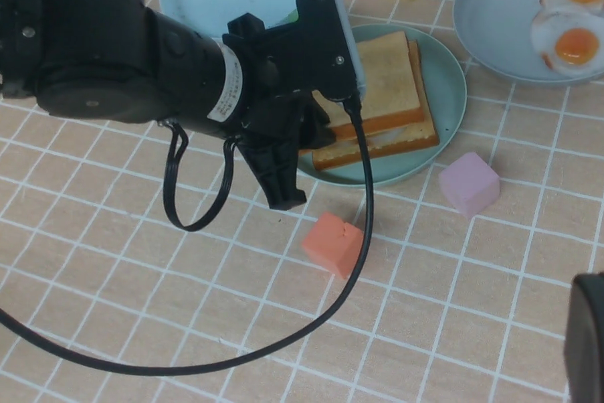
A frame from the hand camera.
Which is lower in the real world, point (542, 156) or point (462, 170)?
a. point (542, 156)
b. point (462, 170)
a.
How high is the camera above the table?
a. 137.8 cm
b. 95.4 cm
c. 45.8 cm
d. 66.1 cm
c.
